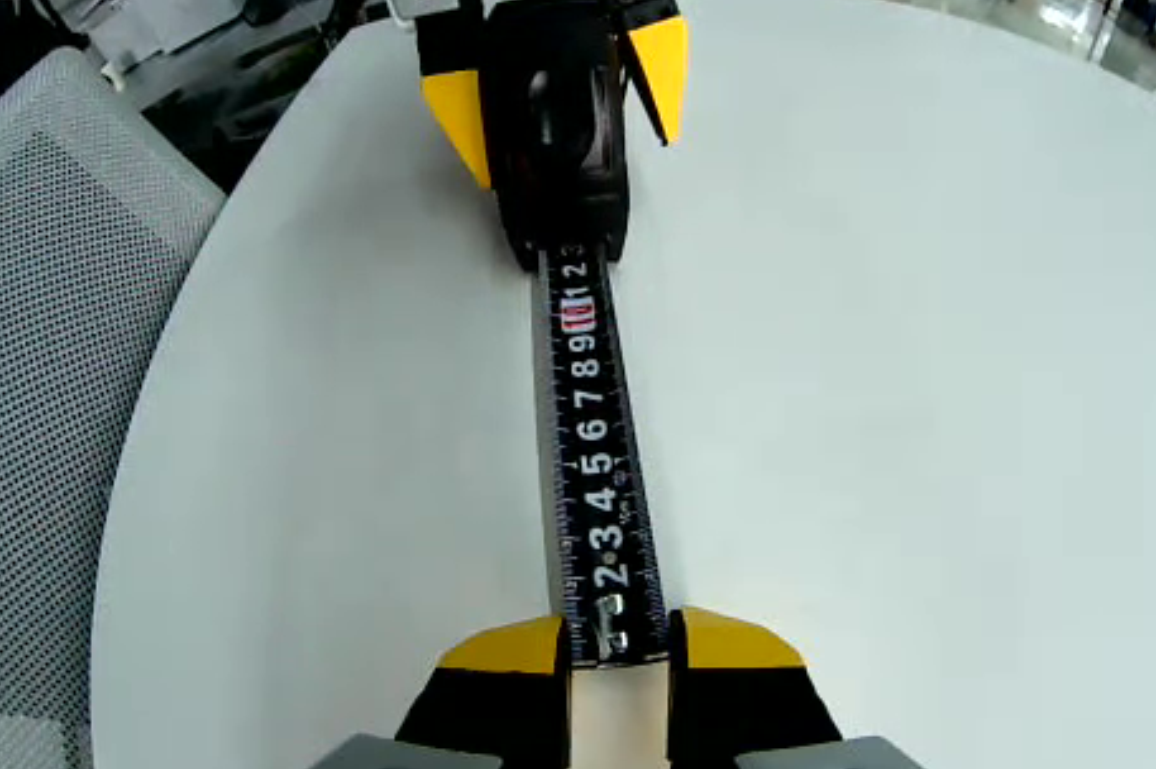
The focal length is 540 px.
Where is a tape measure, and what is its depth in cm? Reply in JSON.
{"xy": [613, 610], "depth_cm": 10.8}
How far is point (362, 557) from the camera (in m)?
0.135
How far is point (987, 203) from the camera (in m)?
0.215
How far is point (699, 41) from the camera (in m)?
0.312
